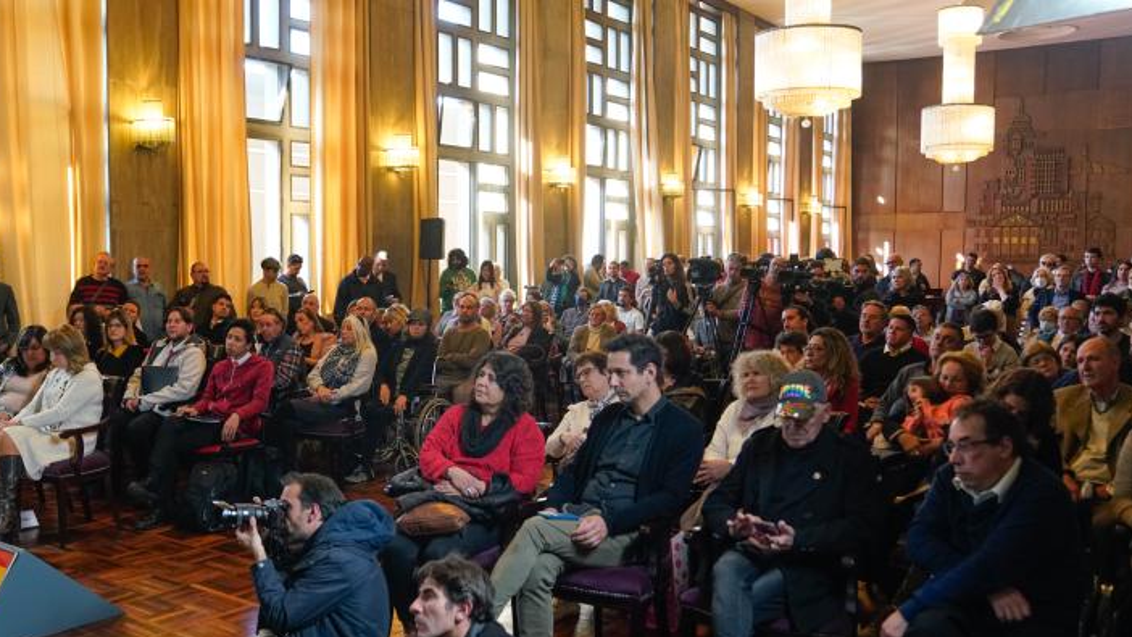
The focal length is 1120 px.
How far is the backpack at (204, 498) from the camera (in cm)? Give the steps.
Endpoints: (218, 459), (196, 531)
Real span ~ 40.0 cm
Apparent span = sqrt((218 - 196)**2 + (531 - 459)**2) = 75 px
Distance from the camera = focal length * real span / apparent span = 1120 * 40.0 / 75 = 597.3 cm
